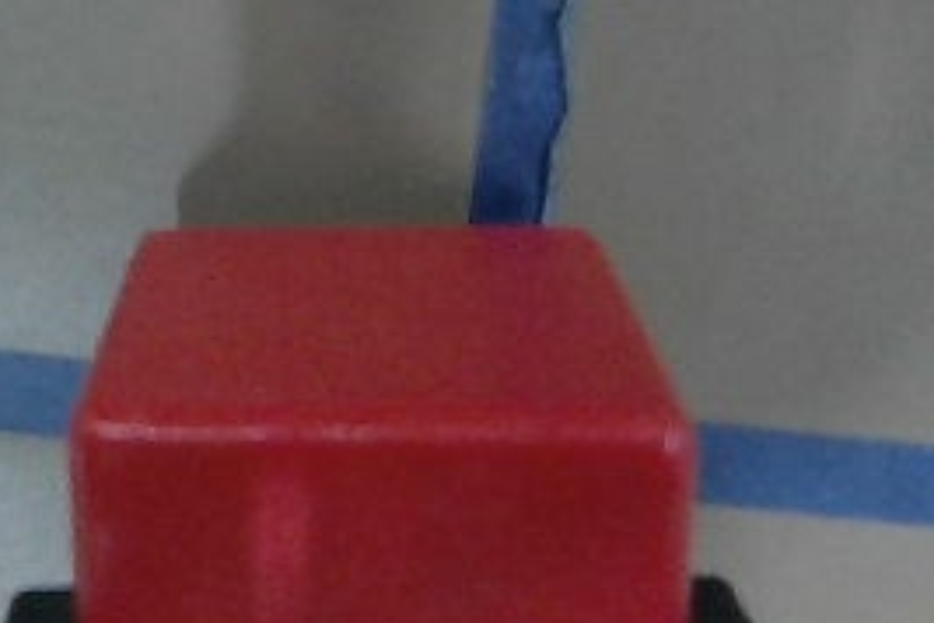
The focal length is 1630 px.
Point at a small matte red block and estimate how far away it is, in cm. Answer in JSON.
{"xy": [390, 460], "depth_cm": 13.0}
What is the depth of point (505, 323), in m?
0.15
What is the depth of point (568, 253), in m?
0.17
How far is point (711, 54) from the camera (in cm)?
17.3
